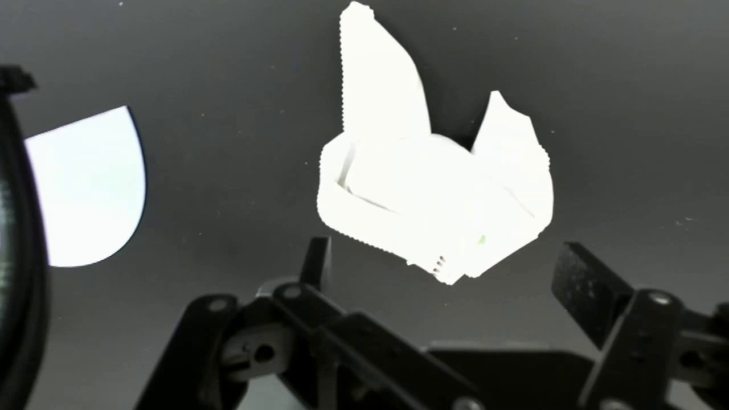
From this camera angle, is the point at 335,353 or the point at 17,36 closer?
the point at 335,353

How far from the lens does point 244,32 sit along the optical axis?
270mm

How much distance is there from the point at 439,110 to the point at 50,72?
28.7 centimetres

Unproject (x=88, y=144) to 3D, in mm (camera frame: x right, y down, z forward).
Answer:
(-221, -50, 333)

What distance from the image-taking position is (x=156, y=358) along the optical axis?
439mm

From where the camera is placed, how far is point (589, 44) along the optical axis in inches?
9.33

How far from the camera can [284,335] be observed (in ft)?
0.369

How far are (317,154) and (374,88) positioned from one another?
64mm

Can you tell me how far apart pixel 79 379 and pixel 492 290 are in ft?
1.572

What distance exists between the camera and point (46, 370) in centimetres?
48.8

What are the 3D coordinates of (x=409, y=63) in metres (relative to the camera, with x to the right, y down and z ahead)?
(0.027, -0.089, 0.258)

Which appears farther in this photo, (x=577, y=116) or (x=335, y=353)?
(x=577, y=116)

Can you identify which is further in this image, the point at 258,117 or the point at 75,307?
the point at 75,307

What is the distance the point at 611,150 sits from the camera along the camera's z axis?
260mm

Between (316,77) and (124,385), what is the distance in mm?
425

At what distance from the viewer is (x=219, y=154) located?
314 mm

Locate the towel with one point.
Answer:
(421, 188)

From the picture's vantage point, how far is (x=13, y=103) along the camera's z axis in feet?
1.080
